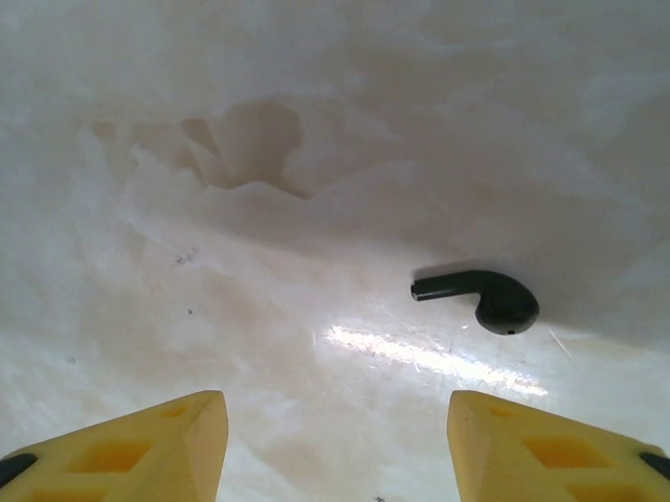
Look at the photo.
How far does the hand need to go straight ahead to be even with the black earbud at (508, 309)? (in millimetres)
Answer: 23
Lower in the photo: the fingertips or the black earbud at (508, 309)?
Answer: the fingertips
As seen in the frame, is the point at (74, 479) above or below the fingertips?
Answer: below
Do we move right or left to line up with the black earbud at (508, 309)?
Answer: right
